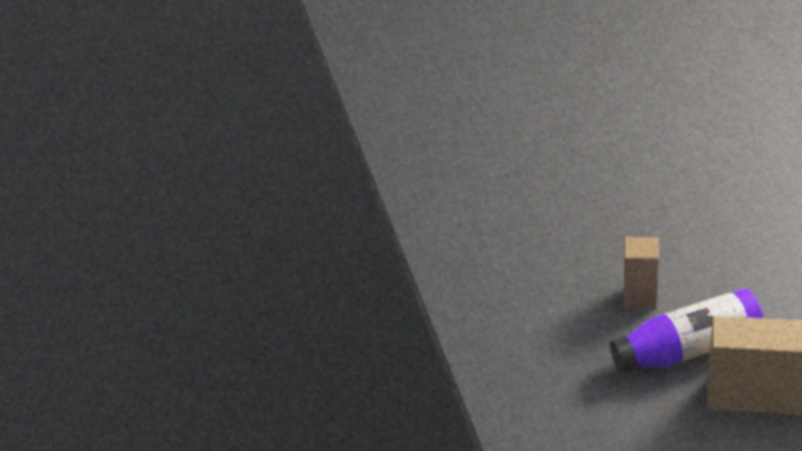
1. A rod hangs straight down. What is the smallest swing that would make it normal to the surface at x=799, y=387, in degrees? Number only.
90
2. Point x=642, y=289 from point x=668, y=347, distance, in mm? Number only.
79
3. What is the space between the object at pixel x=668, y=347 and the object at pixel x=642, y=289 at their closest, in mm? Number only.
32
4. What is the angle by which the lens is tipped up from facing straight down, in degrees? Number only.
48
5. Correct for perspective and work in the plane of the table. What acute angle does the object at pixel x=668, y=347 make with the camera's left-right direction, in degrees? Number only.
16
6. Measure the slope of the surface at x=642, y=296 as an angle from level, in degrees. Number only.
90
